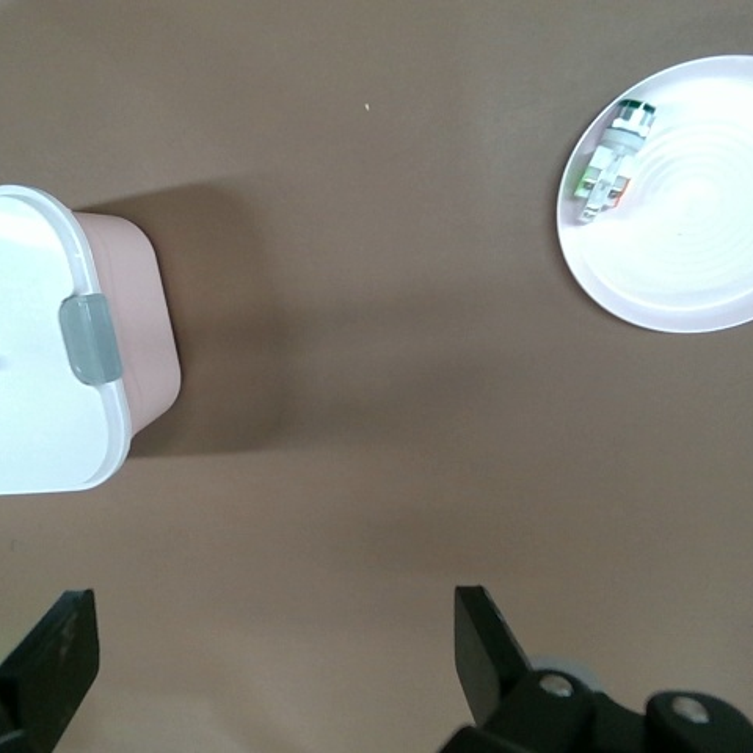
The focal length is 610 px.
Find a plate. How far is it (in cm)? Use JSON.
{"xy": [705, 247], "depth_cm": 43.7}
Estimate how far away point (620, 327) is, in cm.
47.0
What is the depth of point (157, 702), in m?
0.728
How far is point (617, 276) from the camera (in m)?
0.459
